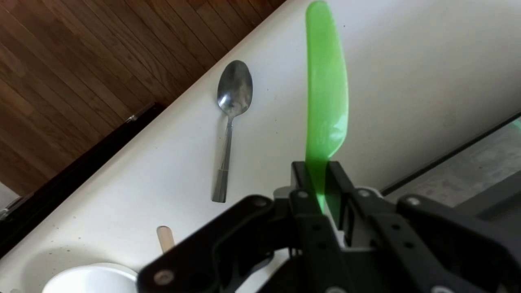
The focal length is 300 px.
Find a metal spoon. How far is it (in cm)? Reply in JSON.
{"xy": [235, 89], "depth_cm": 27.6}
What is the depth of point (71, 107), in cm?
128.2
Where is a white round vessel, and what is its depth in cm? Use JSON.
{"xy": [93, 281], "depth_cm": 36.4}
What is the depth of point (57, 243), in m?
0.366
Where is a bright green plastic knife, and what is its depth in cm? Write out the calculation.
Position in the image: (325, 81)
Edge pixels: (307, 114), (348, 114)
Size in pixels = 348 - 307 = 41 px
Real size ≈ 2.1 cm
Distance from the camera = focal length · real size / size in pixels = 300 · 2.1 / 41 = 15.4 cm
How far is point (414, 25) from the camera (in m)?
0.279
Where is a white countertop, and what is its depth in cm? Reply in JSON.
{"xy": [269, 134], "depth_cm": 31.7}
